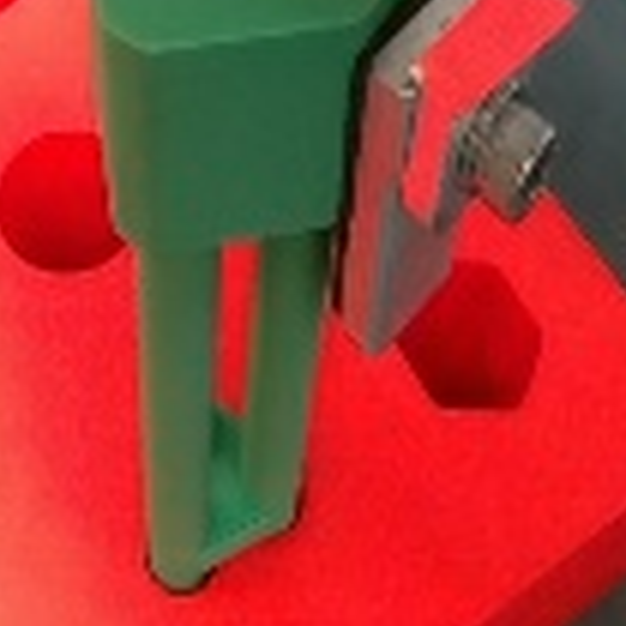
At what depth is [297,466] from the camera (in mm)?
177

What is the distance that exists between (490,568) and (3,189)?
0.132 meters

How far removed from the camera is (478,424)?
0.207 metres

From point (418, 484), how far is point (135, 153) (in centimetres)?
10.2

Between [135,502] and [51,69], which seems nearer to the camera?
[135,502]

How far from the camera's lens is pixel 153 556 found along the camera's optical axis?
17.3 cm

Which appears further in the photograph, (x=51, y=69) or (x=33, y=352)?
(x=51, y=69)

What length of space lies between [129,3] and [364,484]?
10.6cm

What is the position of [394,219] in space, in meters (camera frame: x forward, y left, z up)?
(0.127, -0.011, 0.009)

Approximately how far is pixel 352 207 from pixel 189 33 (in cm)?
3.2

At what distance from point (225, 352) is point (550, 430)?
72mm

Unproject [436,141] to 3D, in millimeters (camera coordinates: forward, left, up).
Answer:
(114, -14, 15)

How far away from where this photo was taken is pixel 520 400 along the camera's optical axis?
0.227 meters

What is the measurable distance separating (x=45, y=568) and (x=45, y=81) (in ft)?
0.345

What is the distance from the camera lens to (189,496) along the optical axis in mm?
163

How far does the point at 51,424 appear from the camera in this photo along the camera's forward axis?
192mm

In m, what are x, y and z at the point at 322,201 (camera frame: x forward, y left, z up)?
(0.127, -0.001, 0.011)

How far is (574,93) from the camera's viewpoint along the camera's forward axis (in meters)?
0.301

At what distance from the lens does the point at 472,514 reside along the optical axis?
0.196 meters

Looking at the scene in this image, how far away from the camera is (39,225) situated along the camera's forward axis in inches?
9.60
